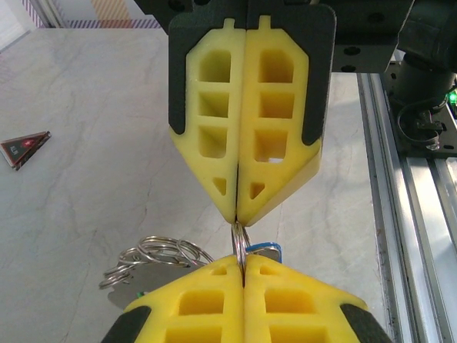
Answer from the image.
(1) From the tips of the fingers, how far is it to the dark red-edged triangle in inches? Roughly is fine.
Solution: 17
